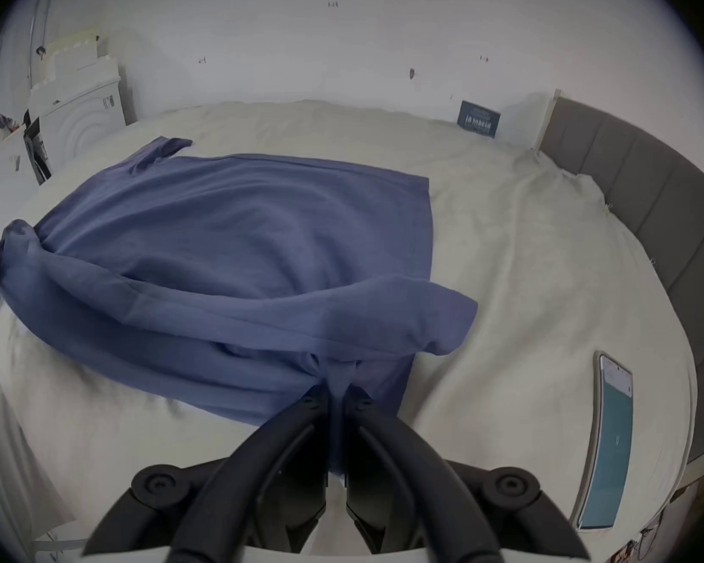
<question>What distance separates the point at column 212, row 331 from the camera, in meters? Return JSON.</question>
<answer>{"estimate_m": 0.127}</answer>
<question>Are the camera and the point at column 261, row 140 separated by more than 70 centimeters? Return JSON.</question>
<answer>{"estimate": false}</answer>
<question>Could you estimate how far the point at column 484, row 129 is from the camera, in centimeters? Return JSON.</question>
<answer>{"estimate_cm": 79.8}</answer>
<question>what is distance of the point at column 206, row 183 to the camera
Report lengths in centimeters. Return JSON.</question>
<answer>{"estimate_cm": 24.1}</answer>
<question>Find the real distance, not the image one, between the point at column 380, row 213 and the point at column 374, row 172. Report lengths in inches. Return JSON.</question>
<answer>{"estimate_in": 3.3}</answer>
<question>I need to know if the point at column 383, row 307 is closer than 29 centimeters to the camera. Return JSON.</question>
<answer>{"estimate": true}</answer>
